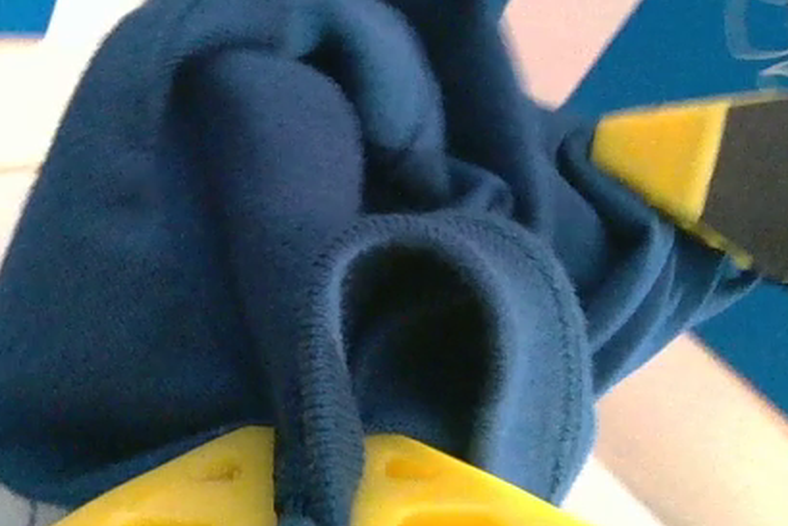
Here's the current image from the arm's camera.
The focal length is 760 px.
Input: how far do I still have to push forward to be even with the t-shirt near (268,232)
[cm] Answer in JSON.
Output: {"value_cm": 3}
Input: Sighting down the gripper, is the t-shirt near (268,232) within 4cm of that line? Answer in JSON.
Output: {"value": true}
